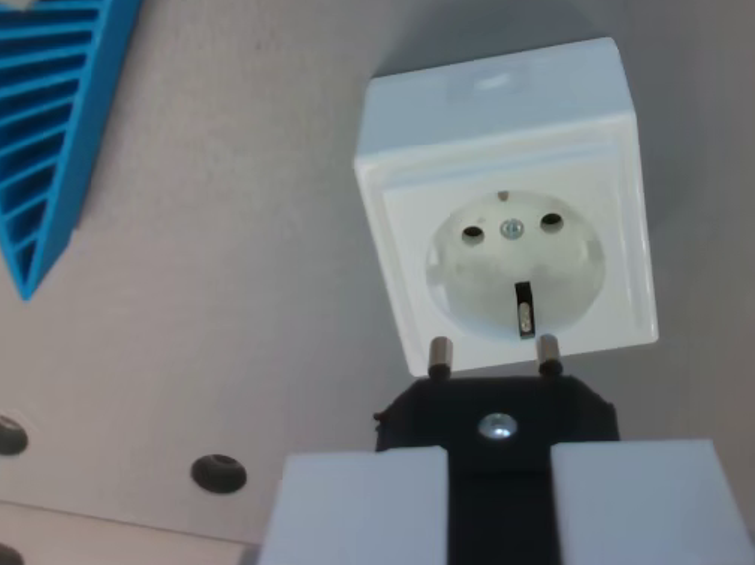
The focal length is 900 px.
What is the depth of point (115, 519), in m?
0.308
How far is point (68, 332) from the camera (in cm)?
27.0
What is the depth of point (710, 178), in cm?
24.5
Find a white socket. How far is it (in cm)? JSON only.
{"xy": [498, 163], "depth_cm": 19.0}
